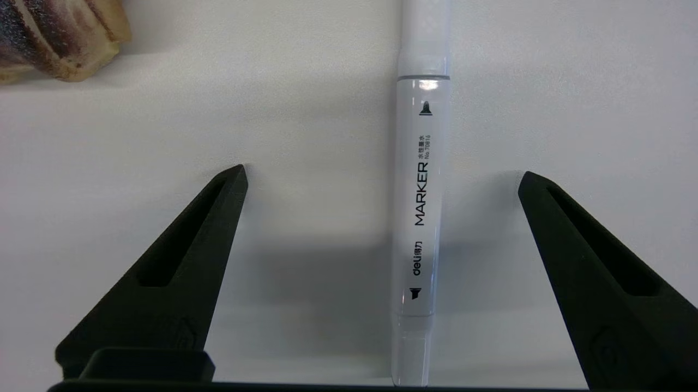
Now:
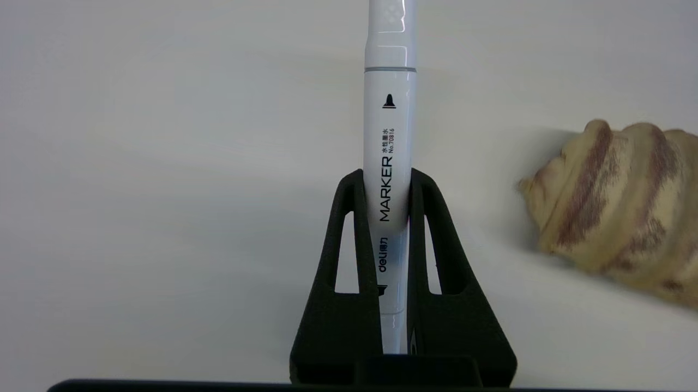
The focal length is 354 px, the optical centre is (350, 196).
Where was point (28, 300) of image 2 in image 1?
out of view
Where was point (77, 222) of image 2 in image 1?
out of view
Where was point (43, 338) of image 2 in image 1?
out of view
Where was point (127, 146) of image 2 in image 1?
out of view
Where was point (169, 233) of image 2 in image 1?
out of view
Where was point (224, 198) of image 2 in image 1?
out of view
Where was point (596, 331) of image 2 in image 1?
out of view
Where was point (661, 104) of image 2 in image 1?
out of view
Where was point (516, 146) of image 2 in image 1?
out of view
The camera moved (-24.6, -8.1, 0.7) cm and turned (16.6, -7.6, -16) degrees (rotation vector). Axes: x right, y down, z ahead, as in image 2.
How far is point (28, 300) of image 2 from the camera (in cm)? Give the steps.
In image 1: out of view, so can't triangulate
Depth: about 18.4 cm
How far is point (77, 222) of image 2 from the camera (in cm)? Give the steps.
In image 1: out of view, so can't triangulate
Depth: about 18.9 cm
